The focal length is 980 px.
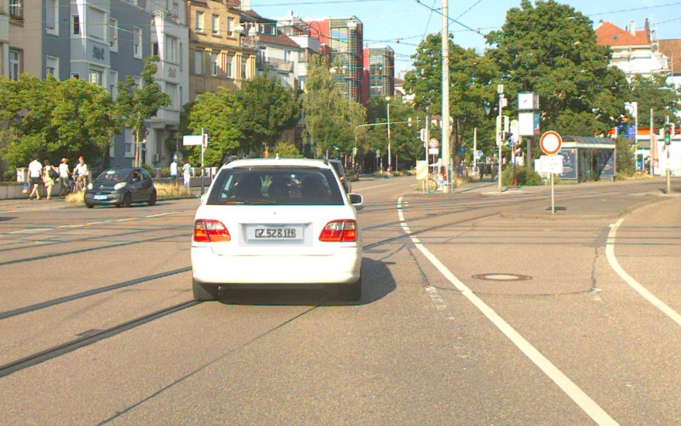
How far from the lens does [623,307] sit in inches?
407

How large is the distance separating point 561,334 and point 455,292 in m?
2.73

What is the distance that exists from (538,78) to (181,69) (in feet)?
90.7

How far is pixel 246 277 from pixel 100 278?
13.9 feet

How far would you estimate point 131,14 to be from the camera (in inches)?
2625

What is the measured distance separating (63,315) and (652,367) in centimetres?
549

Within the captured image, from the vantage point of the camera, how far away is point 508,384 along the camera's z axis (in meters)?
6.76

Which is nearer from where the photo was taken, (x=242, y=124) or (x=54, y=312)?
(x=54, y=312)

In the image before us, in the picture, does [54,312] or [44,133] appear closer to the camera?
[54,312]

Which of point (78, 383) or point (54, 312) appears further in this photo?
point (54, 312)

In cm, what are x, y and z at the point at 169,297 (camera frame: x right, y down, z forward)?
(-190, 89, 1089)

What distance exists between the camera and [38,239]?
64.3 ft

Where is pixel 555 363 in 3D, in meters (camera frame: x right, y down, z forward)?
(1.61, 1.07, 7.48)

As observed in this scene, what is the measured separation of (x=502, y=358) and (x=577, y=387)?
0.99m

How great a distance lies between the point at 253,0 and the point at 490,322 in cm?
1745

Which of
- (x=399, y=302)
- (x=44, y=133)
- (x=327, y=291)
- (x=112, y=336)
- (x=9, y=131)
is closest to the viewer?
(x=112, y=336)

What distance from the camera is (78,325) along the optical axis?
9.01m

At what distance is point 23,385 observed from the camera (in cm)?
658

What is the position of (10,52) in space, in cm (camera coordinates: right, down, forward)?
(-1727, -801, 5076)

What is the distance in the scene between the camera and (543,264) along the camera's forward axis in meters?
14.2

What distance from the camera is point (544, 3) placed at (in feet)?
249

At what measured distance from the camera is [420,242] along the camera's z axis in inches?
719

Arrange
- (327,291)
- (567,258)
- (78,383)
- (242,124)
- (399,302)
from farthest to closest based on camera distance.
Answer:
(242,124)
(567,258)
(399,302)
(327,291)
(78,383)
